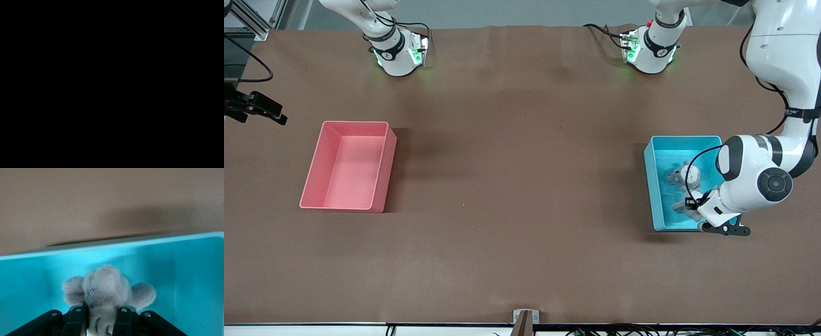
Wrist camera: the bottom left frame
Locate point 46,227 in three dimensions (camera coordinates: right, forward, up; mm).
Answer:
(-107, 217, 42)

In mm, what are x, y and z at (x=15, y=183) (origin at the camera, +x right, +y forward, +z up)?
(-150, 206, 107)

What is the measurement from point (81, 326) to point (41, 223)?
0.18 meters

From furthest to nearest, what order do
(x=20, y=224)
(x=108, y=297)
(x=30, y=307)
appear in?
(x=20, y=224)
(x=30, y=307)
(x=108, y=297)

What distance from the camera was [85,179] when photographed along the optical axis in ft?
0.65

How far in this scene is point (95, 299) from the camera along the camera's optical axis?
132mm

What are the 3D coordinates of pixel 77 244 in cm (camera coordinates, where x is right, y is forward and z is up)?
(-5.1, 19.4, 1.2)

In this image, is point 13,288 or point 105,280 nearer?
point 105,280

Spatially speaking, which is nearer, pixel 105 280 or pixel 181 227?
pixel 105 280

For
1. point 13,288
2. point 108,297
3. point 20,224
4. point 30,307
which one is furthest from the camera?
point 20,224

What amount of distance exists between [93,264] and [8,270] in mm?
113

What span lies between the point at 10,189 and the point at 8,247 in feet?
0.30

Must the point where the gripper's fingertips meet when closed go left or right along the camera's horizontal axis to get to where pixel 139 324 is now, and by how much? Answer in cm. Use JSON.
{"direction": "right", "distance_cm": 3.2}

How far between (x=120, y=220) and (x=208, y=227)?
13.2cm

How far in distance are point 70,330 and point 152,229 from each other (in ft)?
0.57

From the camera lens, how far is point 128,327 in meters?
0.09

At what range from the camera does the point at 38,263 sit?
218mm

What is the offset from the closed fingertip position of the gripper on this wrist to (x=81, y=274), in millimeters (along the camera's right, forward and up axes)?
(-44, 66, 27)

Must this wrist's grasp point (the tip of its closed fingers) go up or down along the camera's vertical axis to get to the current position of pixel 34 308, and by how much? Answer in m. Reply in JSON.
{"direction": "down", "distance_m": 0.022}

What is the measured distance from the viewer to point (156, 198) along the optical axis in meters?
0.20

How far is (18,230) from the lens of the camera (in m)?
0.22

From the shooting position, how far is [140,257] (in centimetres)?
21.8

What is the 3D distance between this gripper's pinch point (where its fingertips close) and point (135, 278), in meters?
0.08

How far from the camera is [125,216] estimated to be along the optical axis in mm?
206

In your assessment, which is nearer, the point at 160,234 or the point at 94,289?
the point at 94,289

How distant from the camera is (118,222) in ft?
0.69
